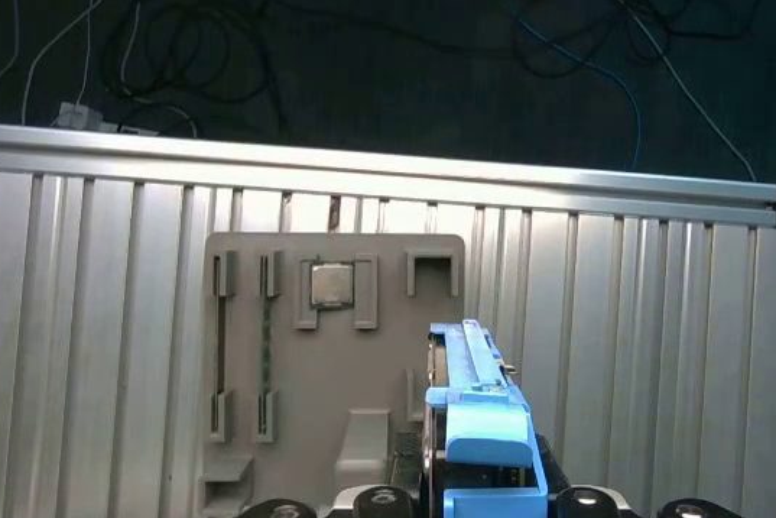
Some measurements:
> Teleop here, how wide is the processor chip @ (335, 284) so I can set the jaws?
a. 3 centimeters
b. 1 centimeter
a. 3 centimeters
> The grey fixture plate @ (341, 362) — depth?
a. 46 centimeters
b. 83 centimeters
a. 46 centimeters
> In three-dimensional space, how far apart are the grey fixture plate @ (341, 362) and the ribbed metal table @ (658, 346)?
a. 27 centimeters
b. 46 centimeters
a. 27 centimeters
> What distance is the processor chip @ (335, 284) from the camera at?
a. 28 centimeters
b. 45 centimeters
b. 45 centimeters
